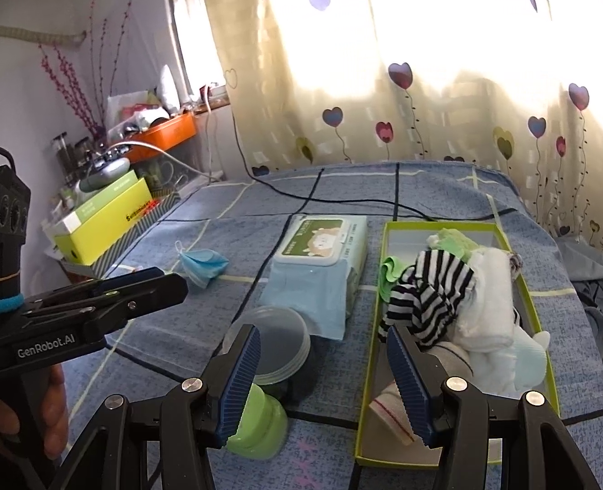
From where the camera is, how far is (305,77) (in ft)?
1.76

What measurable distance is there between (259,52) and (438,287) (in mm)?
576

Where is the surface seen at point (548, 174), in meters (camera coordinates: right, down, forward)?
(0.557, -0.171, 0.436)

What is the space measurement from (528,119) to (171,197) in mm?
855

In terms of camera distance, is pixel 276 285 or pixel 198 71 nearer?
pixel 276 285

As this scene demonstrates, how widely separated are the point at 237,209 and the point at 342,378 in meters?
0.41

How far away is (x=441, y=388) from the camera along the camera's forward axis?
6.8 cm

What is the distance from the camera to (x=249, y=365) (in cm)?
9.8

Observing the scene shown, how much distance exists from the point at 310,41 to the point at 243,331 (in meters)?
0.62

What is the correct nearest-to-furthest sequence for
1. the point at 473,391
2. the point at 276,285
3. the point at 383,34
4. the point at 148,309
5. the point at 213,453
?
the point at 473,391 < the point at 148,309 < the point at 213,453 < the point at 276,285 < the point at 383,34

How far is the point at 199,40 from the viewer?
0.64 meters

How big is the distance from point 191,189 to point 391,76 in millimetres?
611

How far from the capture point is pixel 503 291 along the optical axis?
0.576 feet

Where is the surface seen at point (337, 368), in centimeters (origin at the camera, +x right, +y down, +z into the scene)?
(3.1, 11.1, 23.3)

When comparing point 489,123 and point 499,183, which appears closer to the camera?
point 499,183

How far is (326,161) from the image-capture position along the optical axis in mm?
643

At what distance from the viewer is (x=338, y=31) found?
0.47m

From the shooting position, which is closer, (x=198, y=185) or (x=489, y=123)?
(x=489, y=123)

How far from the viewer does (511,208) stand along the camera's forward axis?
32.8 centimetres

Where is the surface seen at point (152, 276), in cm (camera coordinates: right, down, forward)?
(-11.3, 2.3, 18.9)

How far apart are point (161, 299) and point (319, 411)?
15.3 centimetres

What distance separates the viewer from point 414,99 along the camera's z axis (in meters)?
0.52

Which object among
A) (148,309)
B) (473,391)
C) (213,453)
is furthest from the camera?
(213,453)
